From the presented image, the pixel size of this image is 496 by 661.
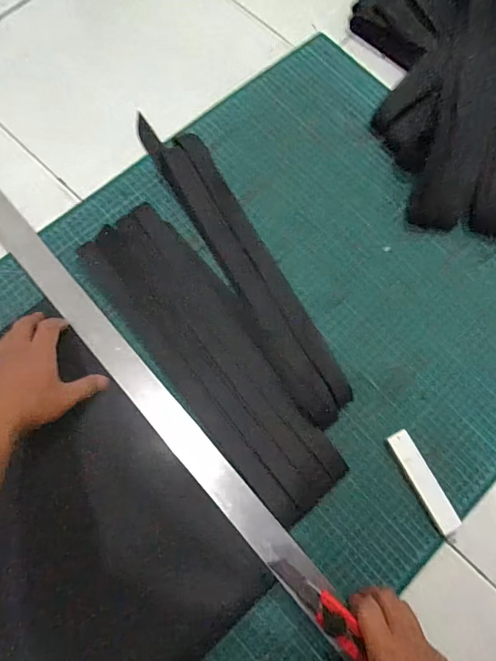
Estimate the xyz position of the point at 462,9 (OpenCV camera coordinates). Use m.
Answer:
(0.297, -0.445, 0.572)

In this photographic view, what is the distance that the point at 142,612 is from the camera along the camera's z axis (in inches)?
17.54

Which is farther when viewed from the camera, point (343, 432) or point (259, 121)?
point (259, 121)

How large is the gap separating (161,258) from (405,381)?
1.112ft

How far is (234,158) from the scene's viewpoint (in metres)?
0.56

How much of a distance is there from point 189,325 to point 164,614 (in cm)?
31.6

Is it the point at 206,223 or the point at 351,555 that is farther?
the point at 206,223

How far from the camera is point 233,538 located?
0.45 meters

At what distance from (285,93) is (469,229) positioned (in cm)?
32.0

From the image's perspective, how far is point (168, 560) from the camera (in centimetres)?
46.0

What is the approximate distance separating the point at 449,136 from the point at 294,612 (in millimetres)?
607

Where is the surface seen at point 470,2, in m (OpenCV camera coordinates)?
(0.307, -0.453, 0.571)

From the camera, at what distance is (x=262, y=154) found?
571mm

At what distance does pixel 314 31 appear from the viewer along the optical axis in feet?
2.07

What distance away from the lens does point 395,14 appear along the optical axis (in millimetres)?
601

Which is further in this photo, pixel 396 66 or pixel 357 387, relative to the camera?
pixel 396 66

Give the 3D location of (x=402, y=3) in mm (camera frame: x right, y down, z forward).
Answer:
(225, -478, 603)

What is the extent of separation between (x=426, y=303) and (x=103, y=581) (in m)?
0.50

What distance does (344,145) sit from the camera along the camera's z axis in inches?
22.69

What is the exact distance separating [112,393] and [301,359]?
0.730 feet

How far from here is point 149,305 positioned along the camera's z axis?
0.51m
